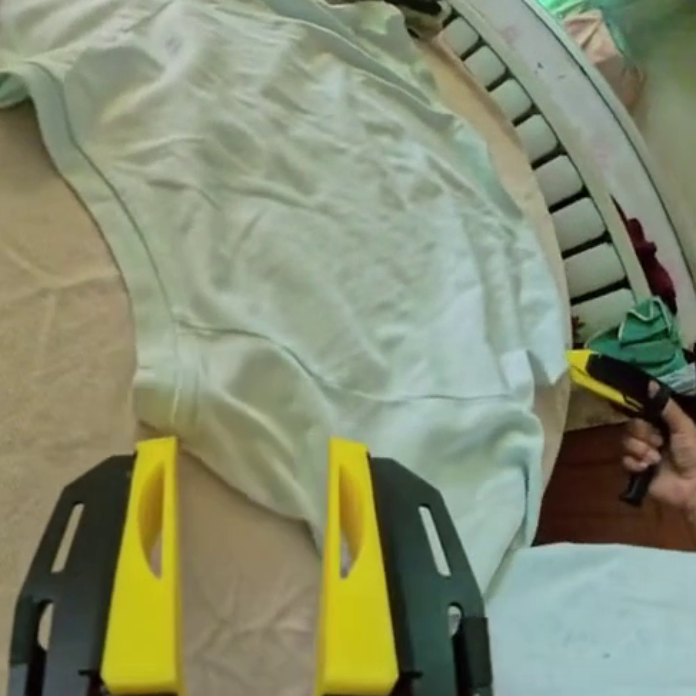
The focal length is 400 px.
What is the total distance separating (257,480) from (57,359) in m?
0.124

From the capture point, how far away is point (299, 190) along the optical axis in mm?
317

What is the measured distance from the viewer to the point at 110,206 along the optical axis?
0.211 m

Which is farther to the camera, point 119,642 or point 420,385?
point 420,385

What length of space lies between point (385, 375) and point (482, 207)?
0.362 metres

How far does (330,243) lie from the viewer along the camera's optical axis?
12.51 inches

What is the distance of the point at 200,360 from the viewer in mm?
207

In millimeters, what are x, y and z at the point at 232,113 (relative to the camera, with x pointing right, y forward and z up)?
(-83, 303, 197)

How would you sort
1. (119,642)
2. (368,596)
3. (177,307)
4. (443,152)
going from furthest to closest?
(443,152), (177,307), (368,596), (119,642)

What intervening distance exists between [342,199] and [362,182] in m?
0.046

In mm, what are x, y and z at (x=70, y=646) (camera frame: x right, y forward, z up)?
(-47, 46, -51)

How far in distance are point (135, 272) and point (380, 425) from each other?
7.45 inches

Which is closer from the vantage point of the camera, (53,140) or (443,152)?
(53,140)

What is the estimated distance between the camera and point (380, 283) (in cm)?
34.0

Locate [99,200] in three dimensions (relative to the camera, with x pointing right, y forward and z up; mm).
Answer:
(-140, 208, 96)

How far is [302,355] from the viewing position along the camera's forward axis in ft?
0.846

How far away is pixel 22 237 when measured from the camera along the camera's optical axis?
6.74 inches

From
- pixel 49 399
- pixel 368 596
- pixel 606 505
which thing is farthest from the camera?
pixel 606 505

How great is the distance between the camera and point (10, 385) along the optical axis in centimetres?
14.5

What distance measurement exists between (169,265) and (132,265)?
22 millimetres

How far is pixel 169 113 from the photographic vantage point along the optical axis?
26.7 centimetres

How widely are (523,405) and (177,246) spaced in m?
0.365
